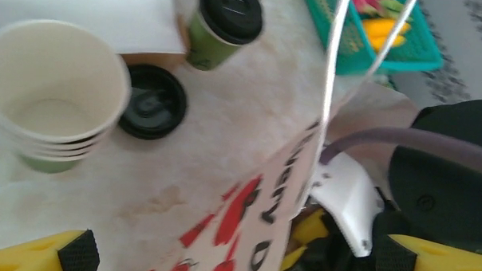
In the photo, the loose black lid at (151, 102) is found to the left of the gripper.
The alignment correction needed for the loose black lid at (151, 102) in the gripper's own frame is 105 millimeters left and 62 millimeters down.
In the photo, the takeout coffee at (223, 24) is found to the left of the gripper.
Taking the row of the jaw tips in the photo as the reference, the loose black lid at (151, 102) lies above it.
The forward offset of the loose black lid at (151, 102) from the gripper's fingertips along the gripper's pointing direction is 292 millimeters.
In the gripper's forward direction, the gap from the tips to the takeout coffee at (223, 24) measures 303 millimeters.
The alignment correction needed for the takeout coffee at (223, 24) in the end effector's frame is 17 millimeters left and 28 millimeters up.
